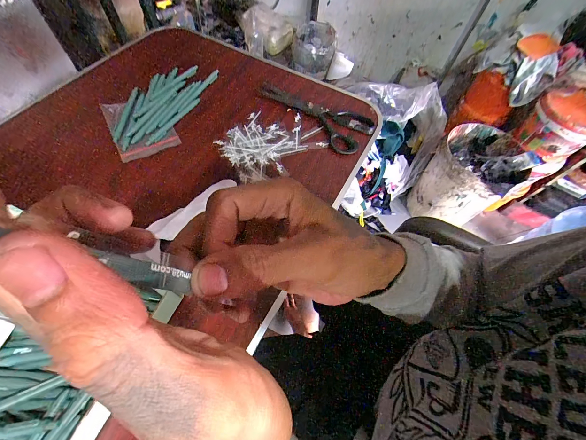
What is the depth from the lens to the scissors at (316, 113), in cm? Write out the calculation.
Opposite edges: (260, 92), (374, 130)
Real size across the view ≈ 24.8 cm
Size in pixels = √((374 − 260)² + (130 − 92)²) = 120 px
Focal length ≈ 270 px
Depth = focal length × real size / size in pixels = 270 × 24.8 / 120 = 55.8 cm
